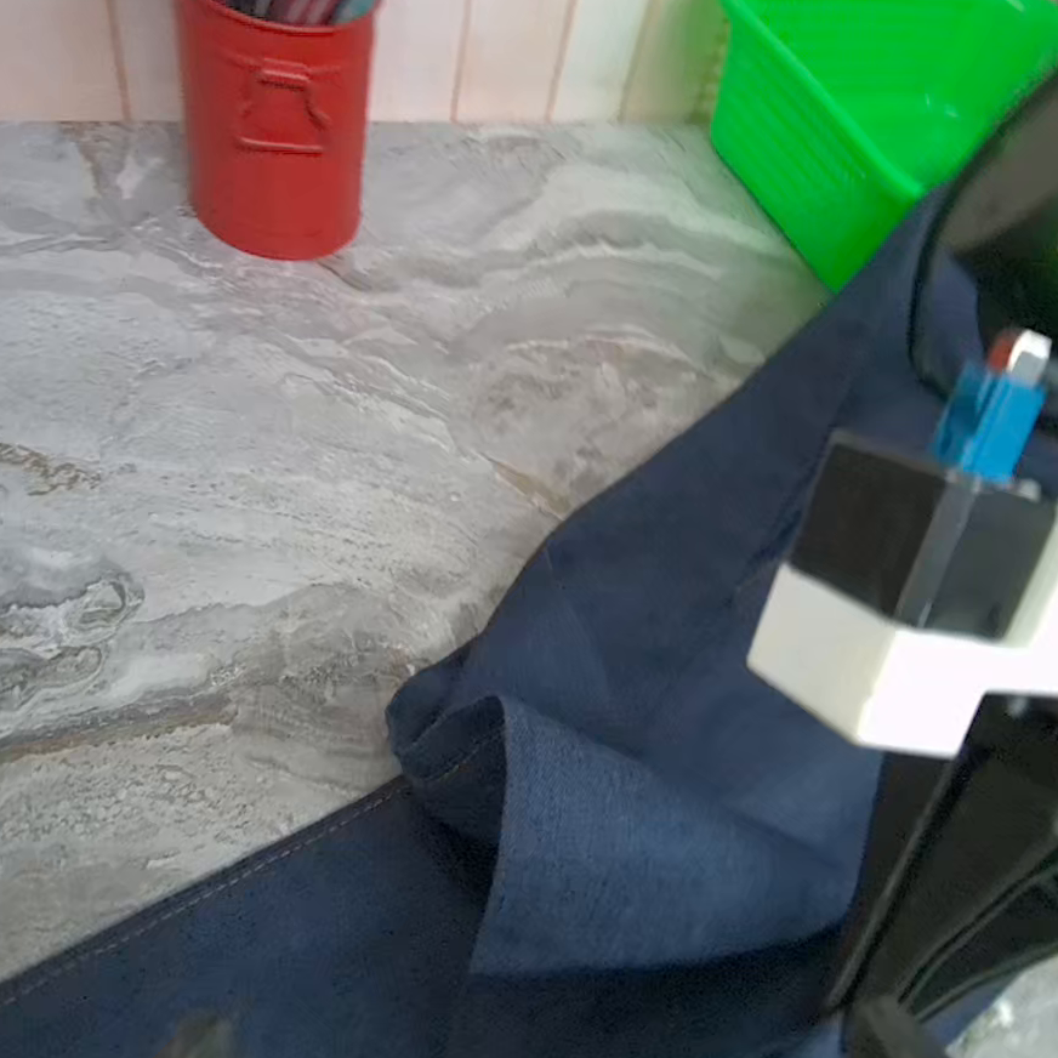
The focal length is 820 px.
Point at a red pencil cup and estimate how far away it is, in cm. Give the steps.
Pixel: (278, 86)
Edge pixels: (254, 253), (272, 23)
Size in pixels = √((272 - 254)² + (253 - 23)²) = 231 px
Actual size ≈ 10.7 cm
Depth = focal length × actual size / size in pixels = 820 × 10.7 / 231 = 38.0 cm
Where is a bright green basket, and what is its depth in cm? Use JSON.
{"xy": [885, 61], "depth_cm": 65.7}
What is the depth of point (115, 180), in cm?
43.8
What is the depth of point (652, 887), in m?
0.22
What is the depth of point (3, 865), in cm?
27.1
